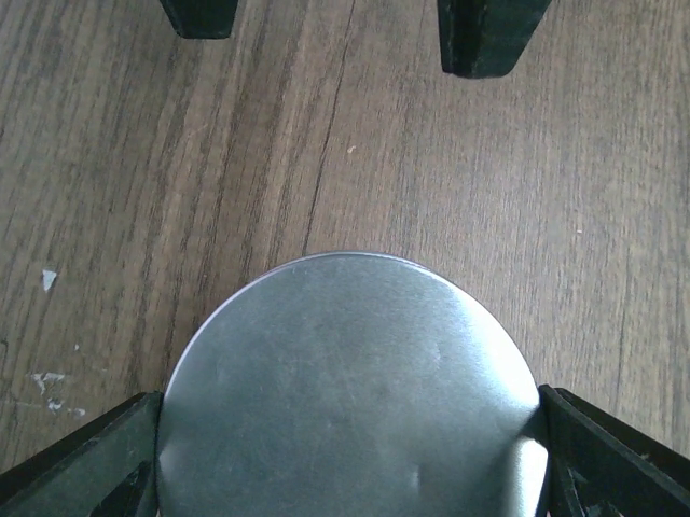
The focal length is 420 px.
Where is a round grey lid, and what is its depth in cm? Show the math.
Position in the image: (350, 387)
Endpoints: (169, 385), (535, 385)
Apparent size = 535 − 169 = 366 px
True size ≈ 7.5 cm
Distance = focal length × true size / apparent size = 420 × 7.5 / 366 = 8.6 cm
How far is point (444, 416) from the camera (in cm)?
8.4
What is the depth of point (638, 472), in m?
0.061
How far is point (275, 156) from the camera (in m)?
0.171
